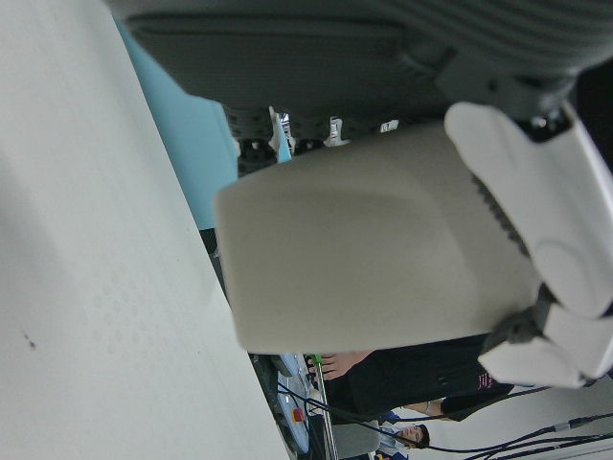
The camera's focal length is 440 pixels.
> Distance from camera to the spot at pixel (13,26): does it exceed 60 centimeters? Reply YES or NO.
NO
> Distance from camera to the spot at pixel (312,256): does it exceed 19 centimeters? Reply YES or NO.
NO
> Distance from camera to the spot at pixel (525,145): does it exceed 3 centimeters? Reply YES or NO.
YES
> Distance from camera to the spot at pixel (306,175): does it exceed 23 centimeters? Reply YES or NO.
NO
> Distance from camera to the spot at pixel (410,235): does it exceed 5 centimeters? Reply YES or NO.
YES
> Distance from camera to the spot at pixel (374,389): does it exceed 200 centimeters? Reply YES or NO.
NO
